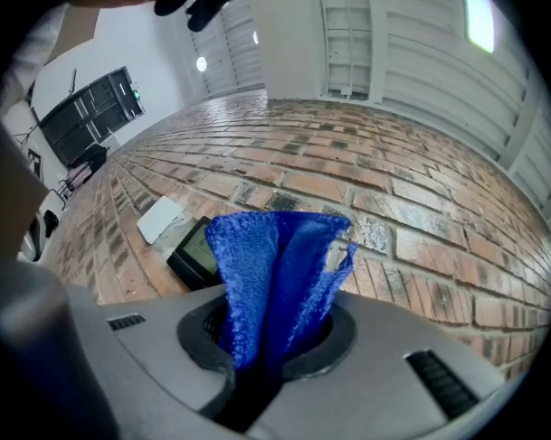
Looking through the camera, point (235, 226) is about eight centimetres away.
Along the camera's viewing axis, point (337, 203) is nineteen centimetres out.
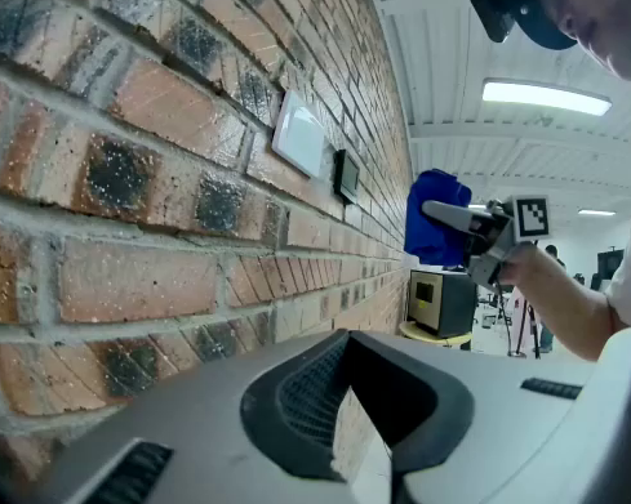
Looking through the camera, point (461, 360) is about six centimetres away.
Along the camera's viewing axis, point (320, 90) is twenty-six centimetres out.
